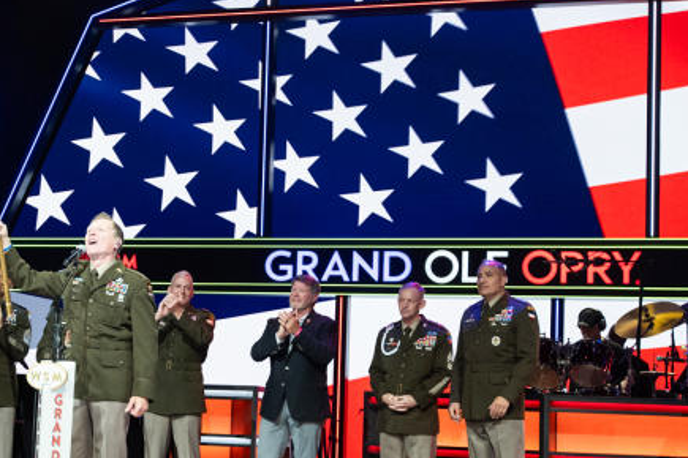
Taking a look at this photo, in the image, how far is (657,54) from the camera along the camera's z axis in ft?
38.2

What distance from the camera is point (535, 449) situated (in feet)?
29.8

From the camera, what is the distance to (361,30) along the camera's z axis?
1219cm

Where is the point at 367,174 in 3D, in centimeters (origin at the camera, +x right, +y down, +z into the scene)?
(22, -53, 1199)

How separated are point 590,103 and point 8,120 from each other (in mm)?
5842

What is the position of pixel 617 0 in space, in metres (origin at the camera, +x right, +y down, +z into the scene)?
(2.53, -2.13, 11.72)

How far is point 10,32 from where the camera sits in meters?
12.6

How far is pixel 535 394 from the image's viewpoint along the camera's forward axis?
29.3ft

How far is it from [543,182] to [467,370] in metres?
3.94

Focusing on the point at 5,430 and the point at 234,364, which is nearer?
the point at 5,430

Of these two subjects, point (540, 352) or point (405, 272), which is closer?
point (540, 352)

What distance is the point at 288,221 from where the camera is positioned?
1198cm

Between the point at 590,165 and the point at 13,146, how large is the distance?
5.77 m

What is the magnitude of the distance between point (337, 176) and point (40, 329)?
344cm

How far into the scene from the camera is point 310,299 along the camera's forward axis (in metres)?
8.47

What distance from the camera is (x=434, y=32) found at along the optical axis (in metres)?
12.1

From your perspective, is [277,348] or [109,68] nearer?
[277,348]

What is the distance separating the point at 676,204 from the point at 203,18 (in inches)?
194

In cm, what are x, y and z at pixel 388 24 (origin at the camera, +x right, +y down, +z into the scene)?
(43, -202, 1215)

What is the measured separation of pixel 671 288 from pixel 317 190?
3.40 meters

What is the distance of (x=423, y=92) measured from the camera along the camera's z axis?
39.4ft
